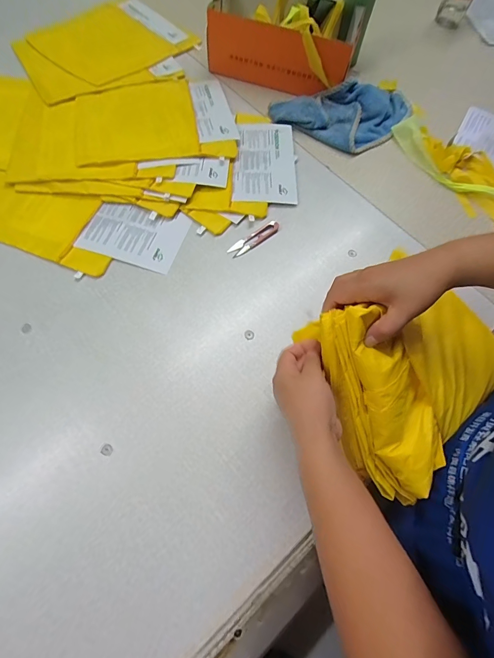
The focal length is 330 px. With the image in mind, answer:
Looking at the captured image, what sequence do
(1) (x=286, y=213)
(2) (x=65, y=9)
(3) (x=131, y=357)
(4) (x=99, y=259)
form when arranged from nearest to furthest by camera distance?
(3) (x=131, y=357) < (4) (x=99, y=259) < (1) (x=286, y=213) < (2) (x=65, y=9)

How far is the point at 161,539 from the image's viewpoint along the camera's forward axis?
1.279 ft

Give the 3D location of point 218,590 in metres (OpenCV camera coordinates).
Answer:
(-0.033, 0.298, 0.373)

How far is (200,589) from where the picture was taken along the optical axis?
37.3 cm

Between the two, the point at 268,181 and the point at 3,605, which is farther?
the point at 268,181

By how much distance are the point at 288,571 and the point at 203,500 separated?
0.412 feet

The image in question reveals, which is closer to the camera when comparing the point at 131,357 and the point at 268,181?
the point at 131,357

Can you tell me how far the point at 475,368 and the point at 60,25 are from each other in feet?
3.600

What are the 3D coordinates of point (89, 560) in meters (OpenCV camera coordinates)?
(-0.181, 0.265, 0.376)

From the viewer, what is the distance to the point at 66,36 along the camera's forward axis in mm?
747

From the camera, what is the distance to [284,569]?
383 millimetres

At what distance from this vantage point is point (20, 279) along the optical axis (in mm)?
515

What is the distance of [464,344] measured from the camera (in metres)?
0.472

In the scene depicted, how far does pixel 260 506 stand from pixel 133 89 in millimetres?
815

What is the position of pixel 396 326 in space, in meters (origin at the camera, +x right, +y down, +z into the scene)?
(0.149, -0.003, 0.327)

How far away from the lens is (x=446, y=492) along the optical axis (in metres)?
0.340

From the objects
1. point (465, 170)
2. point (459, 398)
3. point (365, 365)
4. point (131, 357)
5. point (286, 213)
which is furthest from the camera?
point (465, 170)

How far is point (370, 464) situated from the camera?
14.38 inches

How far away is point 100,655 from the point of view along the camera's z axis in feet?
1.129

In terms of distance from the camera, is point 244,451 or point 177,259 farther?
point 177,259

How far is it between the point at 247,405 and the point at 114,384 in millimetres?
187

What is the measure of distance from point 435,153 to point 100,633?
931 millimetres

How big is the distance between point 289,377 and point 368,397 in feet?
0.278
